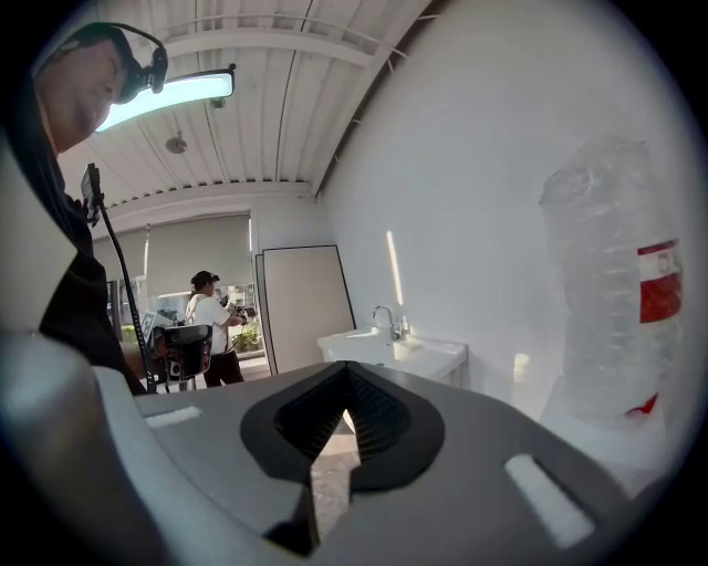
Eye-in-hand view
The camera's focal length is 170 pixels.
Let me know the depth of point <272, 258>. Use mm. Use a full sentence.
From the viewpoint of this photo, point <272, 258> is 1804 mm away.
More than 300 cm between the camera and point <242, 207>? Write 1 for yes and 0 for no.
0
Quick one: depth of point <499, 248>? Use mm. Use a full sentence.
Seen from the camera, point <499, 248> lies at a depth of 531 mm.
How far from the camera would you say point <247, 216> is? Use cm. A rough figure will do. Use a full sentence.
Point <247, 216> has a depth from the camera of 227 cm.
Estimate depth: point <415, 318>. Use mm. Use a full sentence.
Relative to the camera, point <415, 318> sits at a depth of 1022 mm.
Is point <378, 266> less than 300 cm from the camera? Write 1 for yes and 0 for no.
1
